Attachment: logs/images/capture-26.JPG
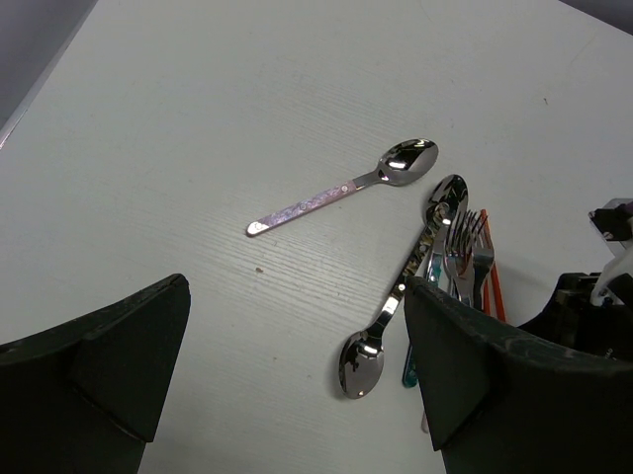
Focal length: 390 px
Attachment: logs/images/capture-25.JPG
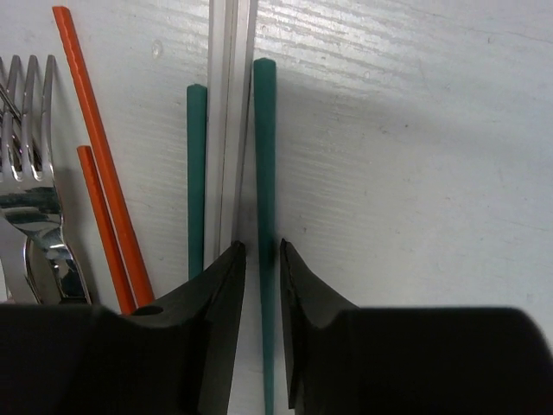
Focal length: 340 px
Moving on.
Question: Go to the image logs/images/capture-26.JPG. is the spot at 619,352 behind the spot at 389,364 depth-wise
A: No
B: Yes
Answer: A

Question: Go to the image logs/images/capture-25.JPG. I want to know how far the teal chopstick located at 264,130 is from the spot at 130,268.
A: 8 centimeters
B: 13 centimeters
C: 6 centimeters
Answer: A

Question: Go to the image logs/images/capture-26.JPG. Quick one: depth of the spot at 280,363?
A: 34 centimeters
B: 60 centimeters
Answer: A

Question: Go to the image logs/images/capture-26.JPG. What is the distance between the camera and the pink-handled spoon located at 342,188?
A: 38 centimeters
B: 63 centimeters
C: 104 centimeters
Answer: A

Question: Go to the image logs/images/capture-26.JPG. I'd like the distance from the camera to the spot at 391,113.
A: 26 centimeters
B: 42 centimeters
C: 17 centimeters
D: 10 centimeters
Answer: B

